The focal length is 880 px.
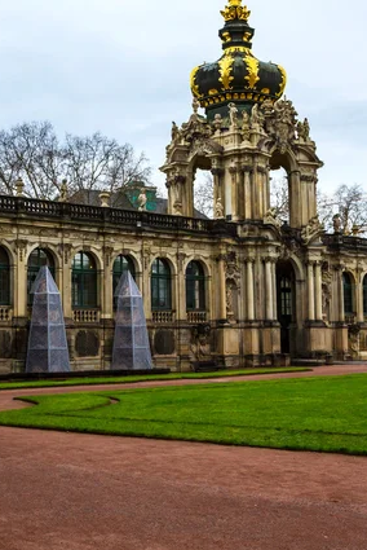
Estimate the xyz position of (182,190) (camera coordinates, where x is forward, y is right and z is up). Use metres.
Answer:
(58.01, -0.04, 5.57)

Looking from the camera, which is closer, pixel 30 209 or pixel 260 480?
pixel 260 480

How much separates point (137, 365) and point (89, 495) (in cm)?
3390

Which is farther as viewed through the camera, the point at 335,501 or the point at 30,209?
the point at 30,209

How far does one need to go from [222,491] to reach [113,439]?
5.66 metres

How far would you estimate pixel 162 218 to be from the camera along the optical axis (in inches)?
1998

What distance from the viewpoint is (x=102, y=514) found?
10245mm

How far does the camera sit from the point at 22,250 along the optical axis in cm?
4351

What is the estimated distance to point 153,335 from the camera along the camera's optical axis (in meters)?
48.8

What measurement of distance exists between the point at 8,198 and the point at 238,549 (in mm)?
36230

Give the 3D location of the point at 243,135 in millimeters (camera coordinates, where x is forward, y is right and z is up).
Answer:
(54694, 3760, 8725)

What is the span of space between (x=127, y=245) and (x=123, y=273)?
190cm

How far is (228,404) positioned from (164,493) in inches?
469

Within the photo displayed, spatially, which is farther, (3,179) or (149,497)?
(3,179)

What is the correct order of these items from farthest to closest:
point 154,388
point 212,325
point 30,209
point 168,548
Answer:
point 212,325
point 30,209
point 154,388
point 168,548

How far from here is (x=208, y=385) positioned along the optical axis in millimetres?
33532

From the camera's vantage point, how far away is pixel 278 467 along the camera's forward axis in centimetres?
1357

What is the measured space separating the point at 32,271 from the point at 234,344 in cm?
1428

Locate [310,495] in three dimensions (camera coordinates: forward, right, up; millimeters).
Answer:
(11445, 1626, -2807)

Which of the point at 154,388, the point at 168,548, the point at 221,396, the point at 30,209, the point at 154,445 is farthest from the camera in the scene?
the point at 30,209

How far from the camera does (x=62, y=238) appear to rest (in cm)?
4532

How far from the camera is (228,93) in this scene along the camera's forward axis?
2245 inches

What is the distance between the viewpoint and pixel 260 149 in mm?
54925
